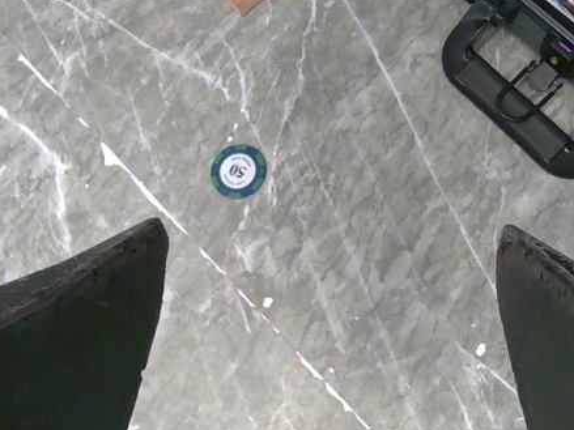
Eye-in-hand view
1. Is the loose green chip positioned to the left or right of the gripper in this frame?
Left.
2. how far from the case handle are the gripper tips right now
Say it as you would aloud.
Twenty-seven centimetres.
3. What's the range from the camera to the loose green chip? Say it as you would aloud.
Forty-one centimetres.
